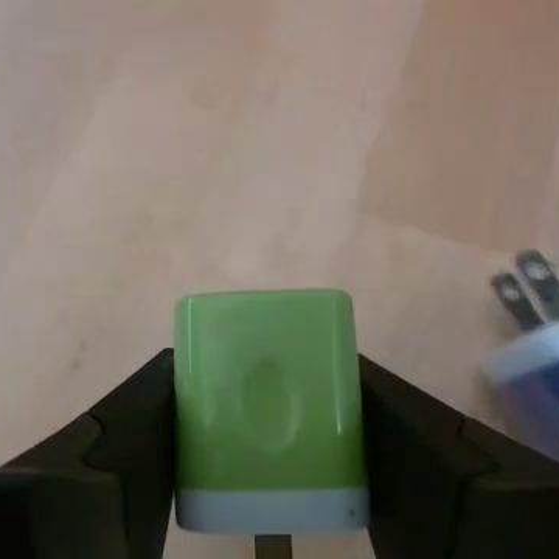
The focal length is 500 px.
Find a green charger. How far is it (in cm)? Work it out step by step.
Location: (266, 354)
Edges: (178, 413), (361, 410)
Size in the image = sqrt((361 - 178)**2 + (413 - 410)**2) = 183 px
Actual size ~ 3.0 cm
Depth = focal length * actual size / size in the image = 500 * 3.0 / 183 = 8.2 cm
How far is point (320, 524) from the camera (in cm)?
7.7
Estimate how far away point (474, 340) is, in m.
0.127
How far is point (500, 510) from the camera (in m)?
0.052
